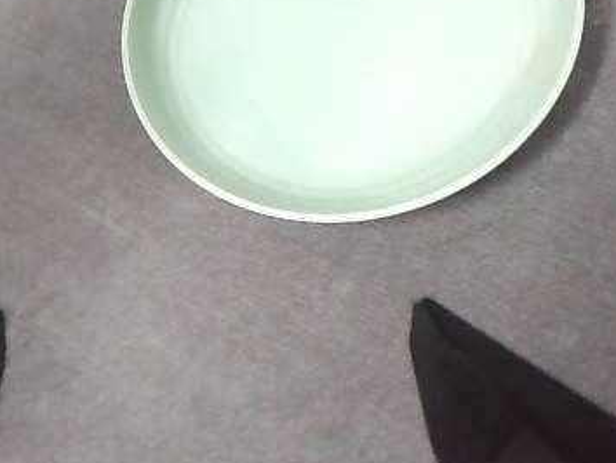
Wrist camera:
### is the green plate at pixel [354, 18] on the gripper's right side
yes

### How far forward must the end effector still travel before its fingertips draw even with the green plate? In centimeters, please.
25.9 cm

